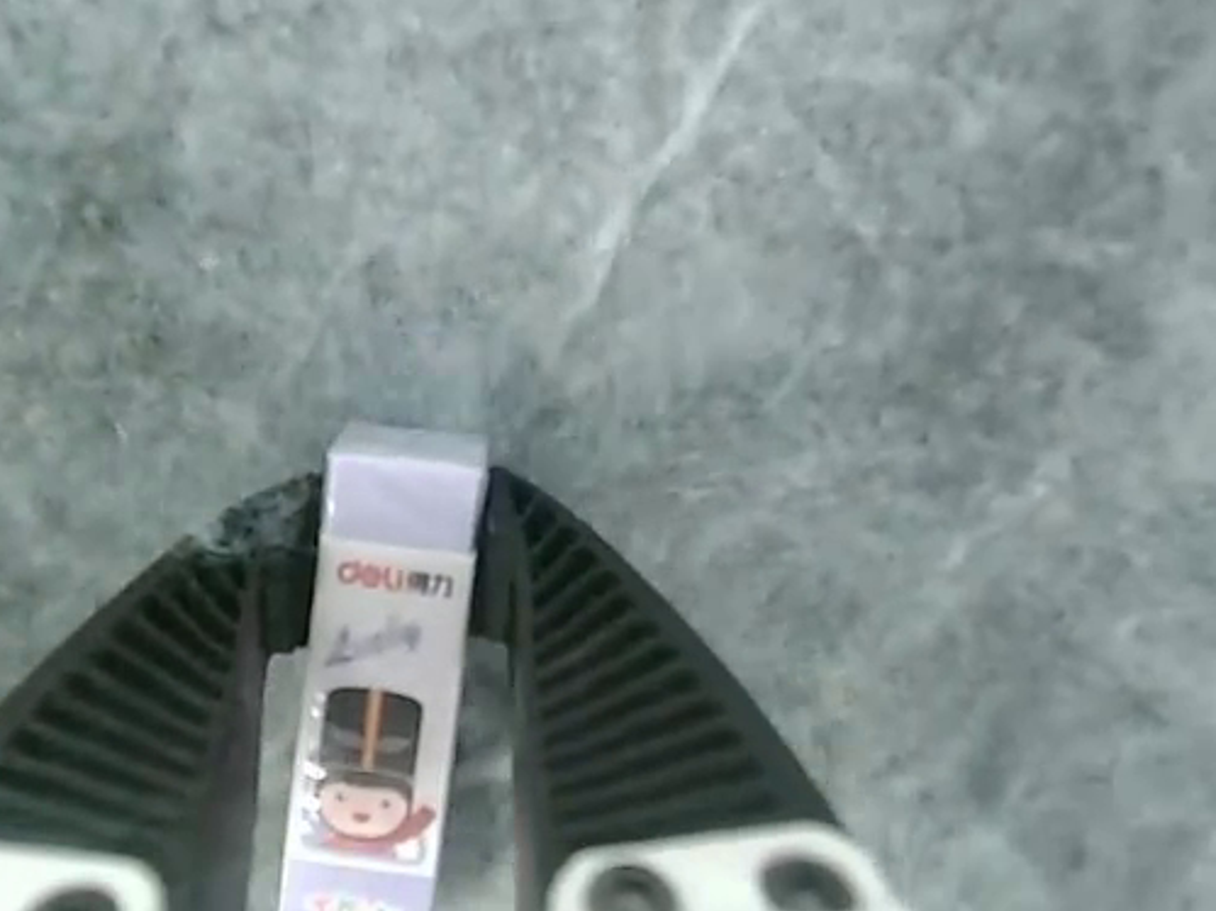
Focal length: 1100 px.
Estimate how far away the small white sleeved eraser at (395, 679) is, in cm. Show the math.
True size: about 1.7 cm
Endpoints: (307, 669), (462, 687)
Size in the image = sqrt((462 - 307)^2 + (687 - 669)^2) = 156 px
Depth = focal length * true size / size in the image = 1100 * 1.7 / 156 = 12.0 cm
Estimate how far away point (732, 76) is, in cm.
14.2
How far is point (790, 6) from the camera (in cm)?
14.1
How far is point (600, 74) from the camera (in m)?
0.142
